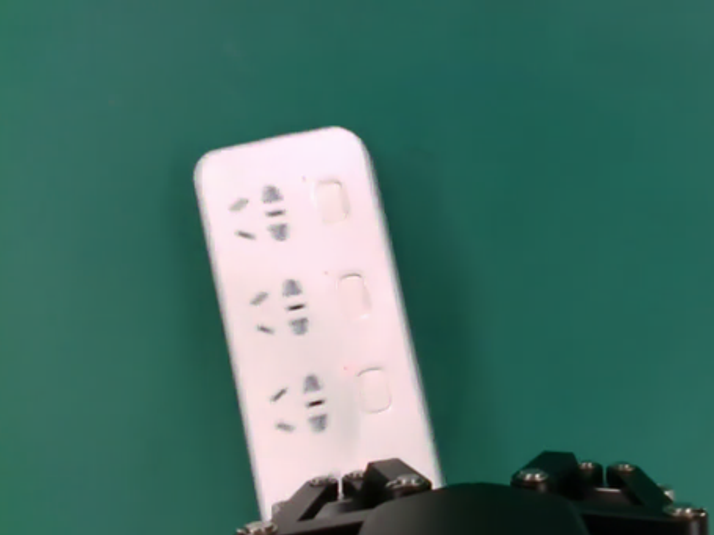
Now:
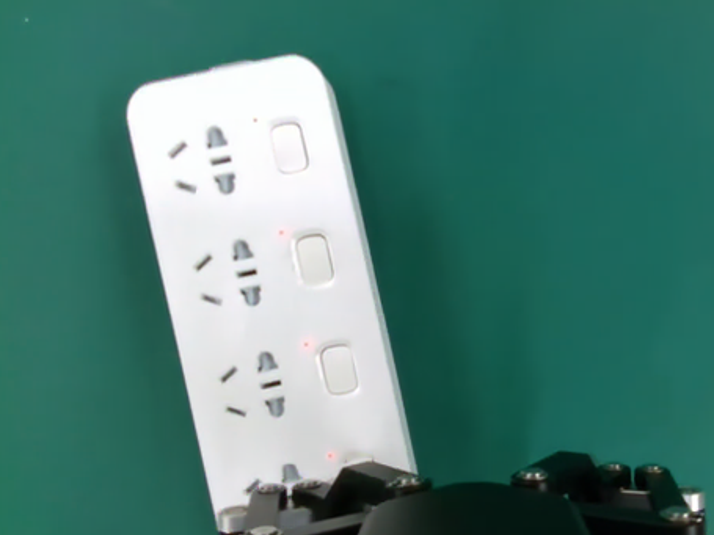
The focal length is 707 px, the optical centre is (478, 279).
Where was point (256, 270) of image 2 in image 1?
[303, 305]
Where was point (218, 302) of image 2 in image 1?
[272, 332]
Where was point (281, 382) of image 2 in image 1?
[324, 401]
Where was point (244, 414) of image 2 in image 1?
[291, 430]
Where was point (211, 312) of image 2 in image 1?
[265, 341]
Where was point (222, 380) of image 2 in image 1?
[273, 400]
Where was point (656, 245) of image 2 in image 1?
[649, 282]
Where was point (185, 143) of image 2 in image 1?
[246, 199]
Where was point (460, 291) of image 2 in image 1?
[478, 323]
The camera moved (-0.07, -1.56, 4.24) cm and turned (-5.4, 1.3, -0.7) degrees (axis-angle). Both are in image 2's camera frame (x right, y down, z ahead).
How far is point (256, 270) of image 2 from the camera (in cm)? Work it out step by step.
In image 1: (303, 305)
Lens distortion: small
Without the rotation = (303, 305) rotated by (5.4, -1.3, 0.7) degrees = (286, 236)
Parallax in y = 236 - 270 = -34 px
Pixels from centre = 236 - 279 = -43 px
Depth = (focal length * move down - pixels from centre * move ahead) / parallax = (707 * (-1.56) - (-43) * 4.24) / (-34) = (-1102.92 - (-182.32)) / (-34) = -920.6 / (-34) = 27.1 cm
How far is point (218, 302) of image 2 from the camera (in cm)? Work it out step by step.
In image 1: (272, 332)
Lens distortion: small
Without the rotation = (272, 332) rotated by (5.4, -1.3, 0.7) degrees = (255, 263)
Parallax in y = 263 - 302 = -39 px
Pixels from centre = 263 - 279 = -16 px
Depth = (focal length * move down - pixels from centre * move ahead) / parallax = (707 * (-1.56) - (-16) * 4.24) / (-39) = (-1102.92 - (-67.84)) / (-39) = -1035.08 / (-39) = 26.5 cm
